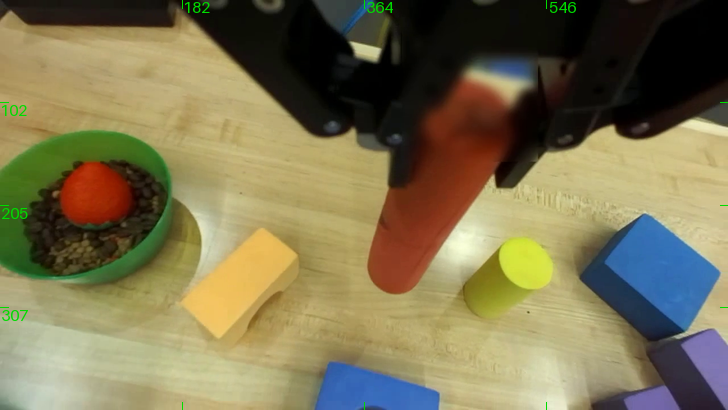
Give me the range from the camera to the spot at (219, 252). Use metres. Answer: 0.366 metres.
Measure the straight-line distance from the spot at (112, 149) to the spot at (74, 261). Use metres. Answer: 0.098 metres.
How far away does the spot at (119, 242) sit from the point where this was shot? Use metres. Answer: 0.331 metres.
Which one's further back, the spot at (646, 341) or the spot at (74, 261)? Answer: The spot at (646, 341).
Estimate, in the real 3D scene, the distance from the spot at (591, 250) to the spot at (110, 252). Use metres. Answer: 0.436 metres.
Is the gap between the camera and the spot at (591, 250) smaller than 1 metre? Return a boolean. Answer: True
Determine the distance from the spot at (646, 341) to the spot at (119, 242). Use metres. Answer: 0.457 metres.
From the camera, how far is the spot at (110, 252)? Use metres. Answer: 0.326 metres.
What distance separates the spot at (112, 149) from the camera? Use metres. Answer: 0.357 metres.
